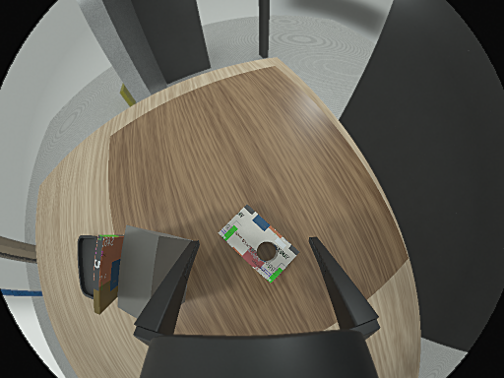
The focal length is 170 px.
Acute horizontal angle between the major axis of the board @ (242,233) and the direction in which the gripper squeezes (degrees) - 45 deg
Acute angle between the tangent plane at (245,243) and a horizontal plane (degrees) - 0 deg
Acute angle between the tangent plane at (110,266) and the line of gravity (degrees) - 24 deg
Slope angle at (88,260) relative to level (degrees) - 1 deg
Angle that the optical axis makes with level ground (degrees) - 71 deg
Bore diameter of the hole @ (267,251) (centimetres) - 1.9 centimetres
